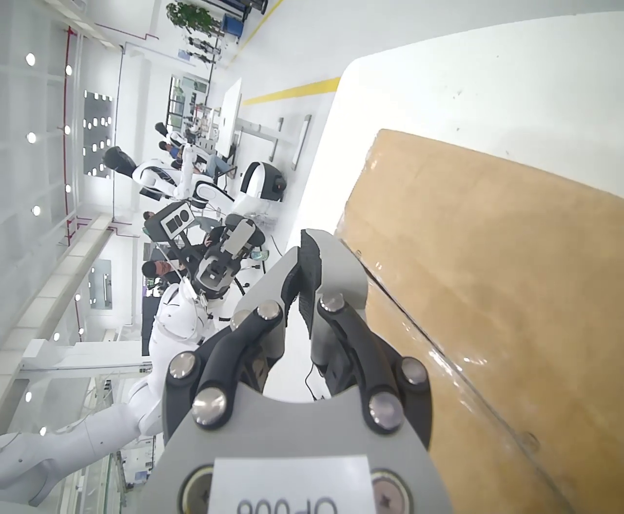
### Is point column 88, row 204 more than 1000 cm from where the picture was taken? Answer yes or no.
no

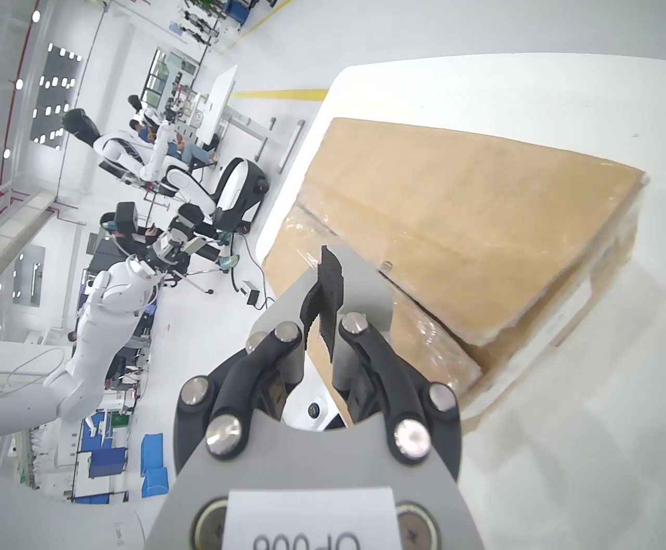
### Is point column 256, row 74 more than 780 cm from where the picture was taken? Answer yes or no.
no

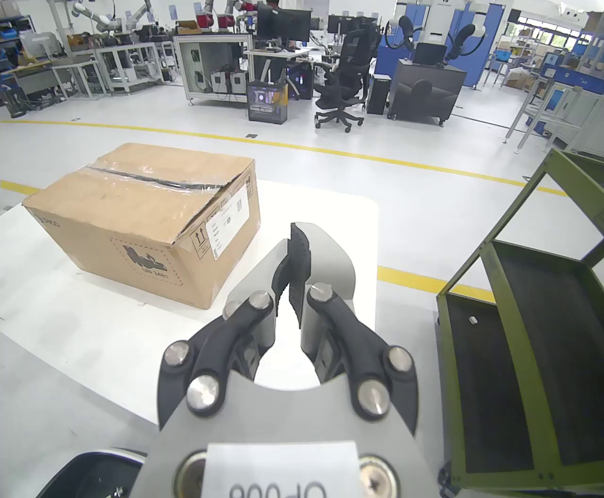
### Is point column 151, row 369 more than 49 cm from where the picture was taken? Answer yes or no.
no

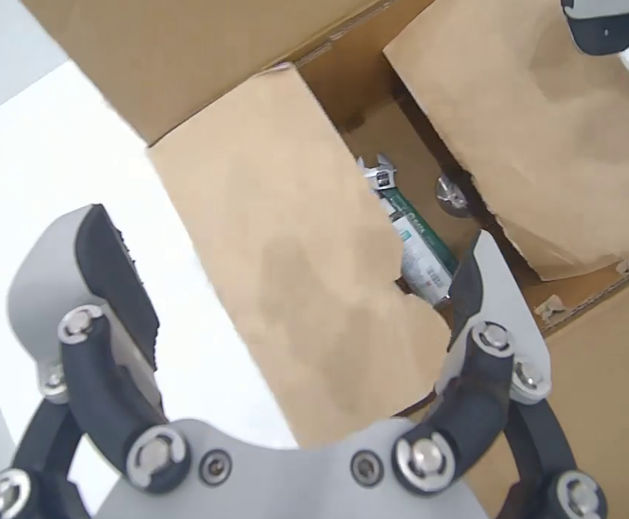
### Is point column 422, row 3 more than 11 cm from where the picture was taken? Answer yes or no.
yes

